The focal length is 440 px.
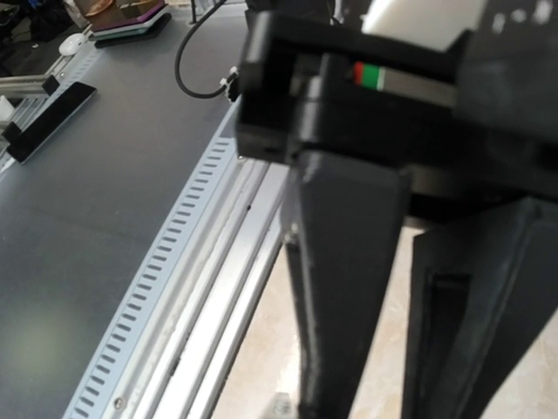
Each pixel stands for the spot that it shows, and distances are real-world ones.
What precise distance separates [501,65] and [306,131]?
0.151 ft

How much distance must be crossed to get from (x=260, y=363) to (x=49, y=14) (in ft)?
10.940

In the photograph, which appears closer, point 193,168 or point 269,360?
point 269,360

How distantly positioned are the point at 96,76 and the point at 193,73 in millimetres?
203

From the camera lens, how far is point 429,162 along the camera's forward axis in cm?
8.3

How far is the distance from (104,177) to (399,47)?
50.4 centimetres

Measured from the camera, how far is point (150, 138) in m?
0.550

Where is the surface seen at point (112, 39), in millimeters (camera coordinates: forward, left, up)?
(740, 290, 304)

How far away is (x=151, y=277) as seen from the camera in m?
0.422

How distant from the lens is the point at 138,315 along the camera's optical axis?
40.1cm

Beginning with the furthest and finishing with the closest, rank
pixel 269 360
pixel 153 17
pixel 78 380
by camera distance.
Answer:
pixel 153 17, pixel 78 380, pixel 269 360

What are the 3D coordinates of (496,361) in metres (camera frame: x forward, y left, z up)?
(0.089, -0.049, -0.033)

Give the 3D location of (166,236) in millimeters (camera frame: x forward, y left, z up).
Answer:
(447, 110, -28)

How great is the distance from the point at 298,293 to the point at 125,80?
0.625 meters

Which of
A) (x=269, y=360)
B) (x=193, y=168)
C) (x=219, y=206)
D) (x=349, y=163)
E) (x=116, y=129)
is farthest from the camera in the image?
(x=116, y=129)

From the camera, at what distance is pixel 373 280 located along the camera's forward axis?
0.276ft

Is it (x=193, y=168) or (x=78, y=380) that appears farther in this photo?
(x=193, y=168)

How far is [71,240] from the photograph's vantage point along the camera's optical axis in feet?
1.589

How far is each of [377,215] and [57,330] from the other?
1.409 ft

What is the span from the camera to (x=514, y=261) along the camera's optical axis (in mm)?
85

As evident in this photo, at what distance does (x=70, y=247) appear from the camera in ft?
1.568

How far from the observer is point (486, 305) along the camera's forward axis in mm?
89

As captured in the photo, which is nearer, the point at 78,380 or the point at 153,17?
the point at 78,380
